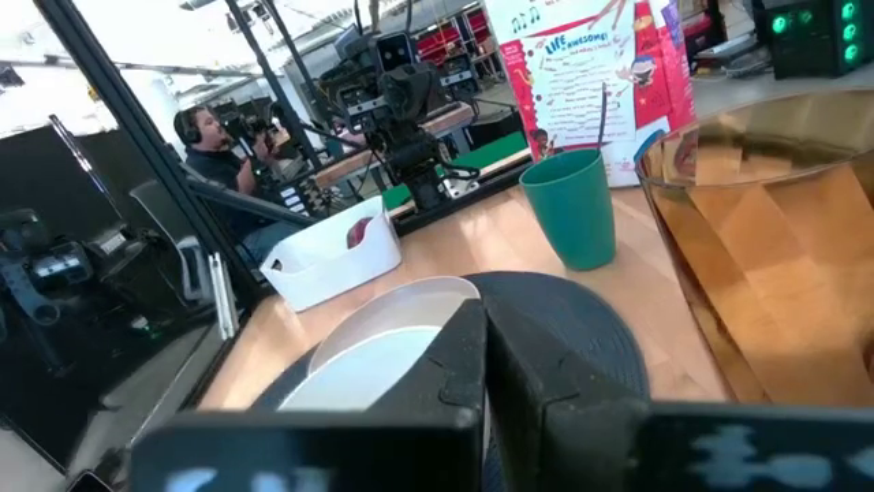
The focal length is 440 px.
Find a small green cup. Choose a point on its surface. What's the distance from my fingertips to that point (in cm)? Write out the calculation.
Where the fingertips would meet: pixel (479, 320), depth ≈ 10.9 cm
Small green cup: pixel (563, 183), depth ≈ 39.3 cm
Forward = object depth - fingertip depth = 39.3 - 10.9 = 28.4 cm
Right of the fingertips ≈ 10.2 cm
Down from the fingertips ≈ -7.3 cm
Distance = sqrt(forward^2 + right^2 + down^2) = sqrt(28.4^2 + 10.2^2 + (-7.3)^2) = 31.0 cm
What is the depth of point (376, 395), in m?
0.33
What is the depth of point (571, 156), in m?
0.44
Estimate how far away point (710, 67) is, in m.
4.12
